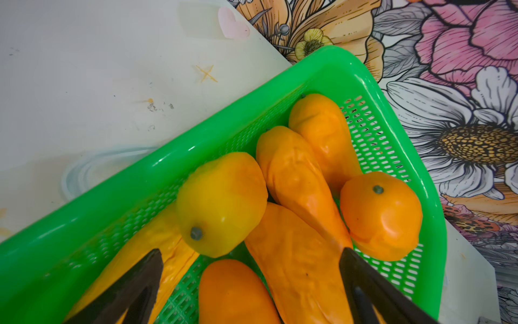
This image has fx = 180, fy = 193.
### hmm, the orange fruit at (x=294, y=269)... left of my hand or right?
Right.

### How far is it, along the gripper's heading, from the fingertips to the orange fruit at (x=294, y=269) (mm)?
Approximately 20 mm.

